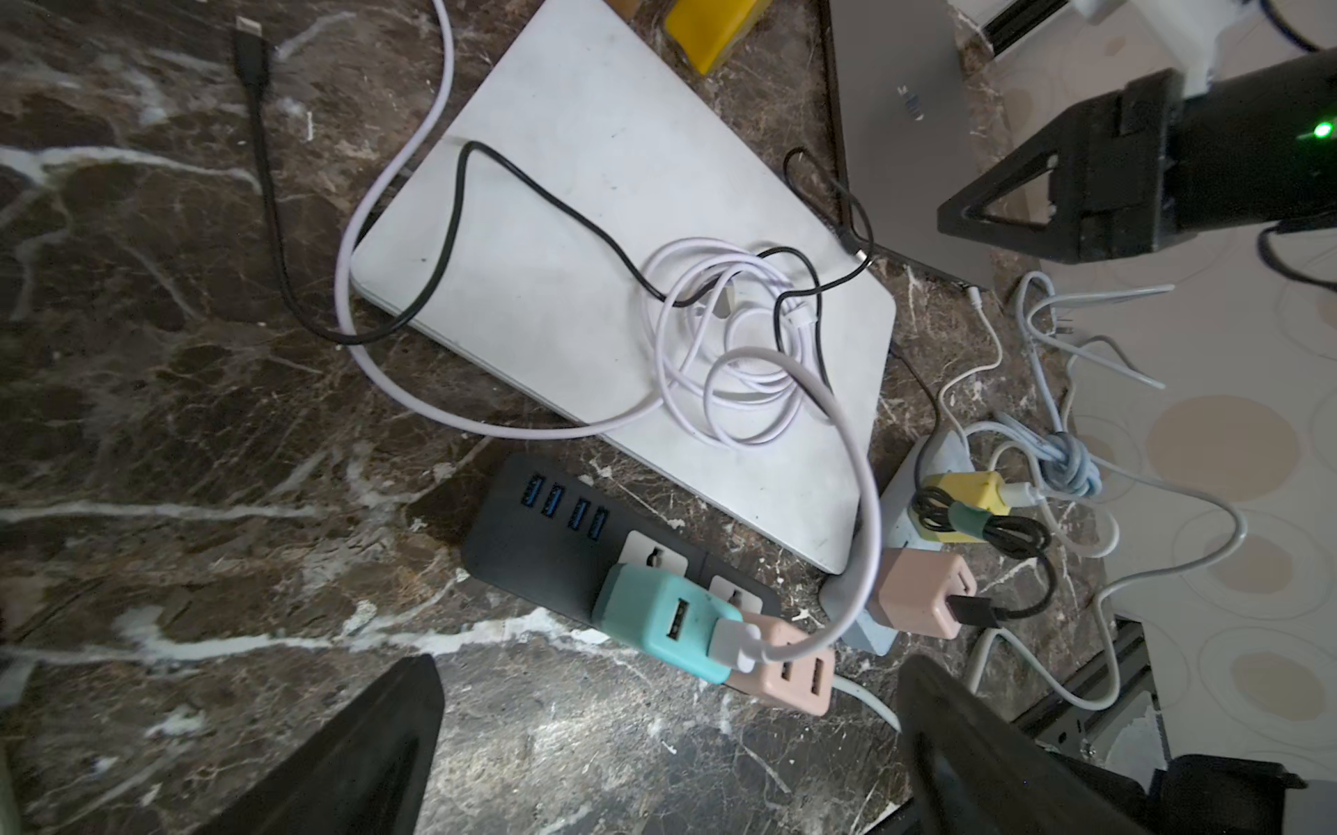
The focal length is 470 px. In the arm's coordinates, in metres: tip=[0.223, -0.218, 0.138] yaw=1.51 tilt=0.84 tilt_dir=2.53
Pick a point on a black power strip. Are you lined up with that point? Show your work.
Black power strip: pixel (542, 536)
Spot straight below the gripper: (511, 600)
Gap right in the image ~ 0.003 m
Gap up in the image ~ 0.026 m
Image right, in the arm's axes = (cos(yaw), sin(yaw)) = (cos(1.51), sin(1.51)) = (0.061, 0.998)
Image up, in the arm's axes = (-sin(yaw), cos(yaw)) = (-0.998, 0.061)
Move = gap right * image right + gap up * image up = 0.003 * (0.061, 0.998) + 0.026 * (-0.998, 0.061) = (-0.026, 0.005) m
New position = tip + move = (0.223, -0.218) + (-0.026, 0.005) = (0.197, -0.213) m
Distance to move = sqrt((-0.026)**2 + 0.005**2) = 0.026 m
Lined up (within 0.02 m)? 0.026 >= 0.02, so no
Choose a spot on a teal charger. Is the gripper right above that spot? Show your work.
Teal charger: pixel (663, 621)
Spot straight below the gripper: (511, 600)
Gap right in the image ~ 0.033 m
Gap up in the image ~ 0.000 m
Image right, in the arm's axes = (cos(yaw), sin(yaw)) = (cos(1.51), sin(1.51)) = (0.061, 0.998)
Image up, in the arm's axes = (-sin(yaw), cos(yaw)) = (-0.998, 0.061)
Move = gap right * image right + gap up * image up = 0.033 * (0.061, 0.998) + 0.000 * (-0.998, 0.061) = (0.002, 0.033) m
New position = tip + move = (0.223, -0.218) + (0.002, 0.033) = (0.225, -0.185) m
Distance to move = sqrt(0.002**2 + 0.033**2) = 0.033 m
Lined up (within 0.02 m)? 0.033 >= 0.02, so no
